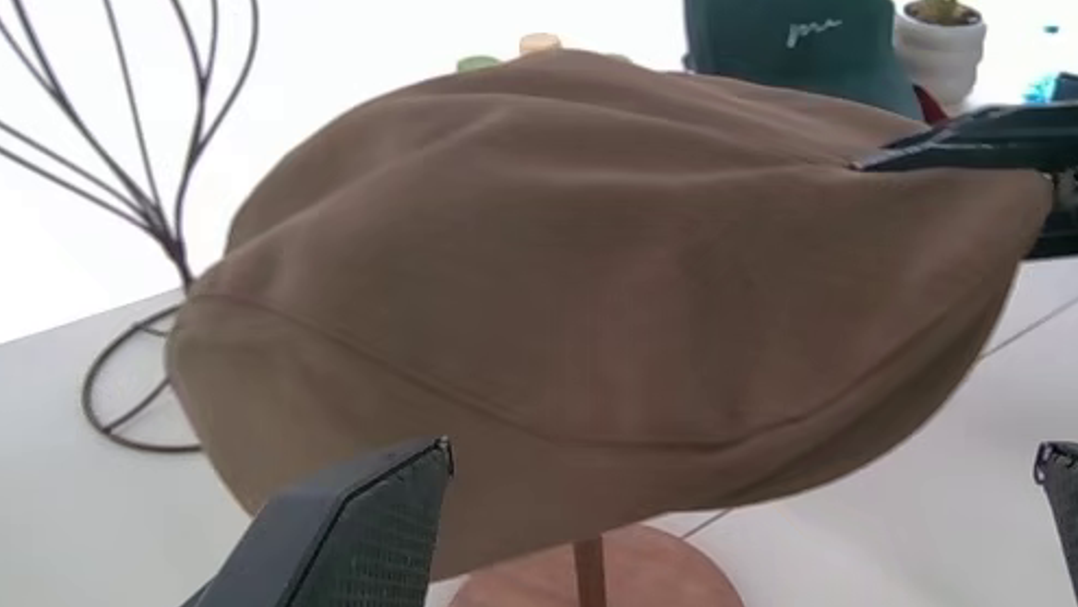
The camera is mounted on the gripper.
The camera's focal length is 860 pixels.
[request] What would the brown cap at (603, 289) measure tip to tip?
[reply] Roughly 8.4 inches
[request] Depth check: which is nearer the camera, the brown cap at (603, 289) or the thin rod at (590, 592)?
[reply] The brown cap
